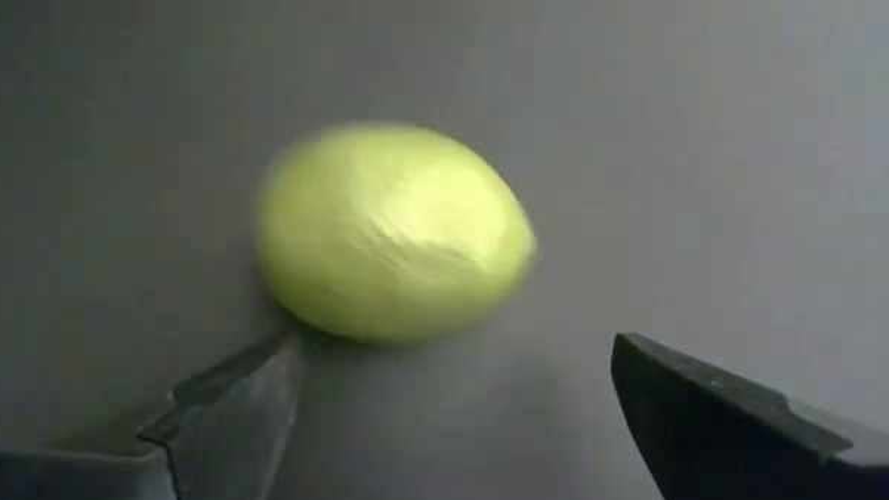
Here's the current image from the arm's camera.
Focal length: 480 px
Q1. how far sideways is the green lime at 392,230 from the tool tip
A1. Left: 1.6 cm.

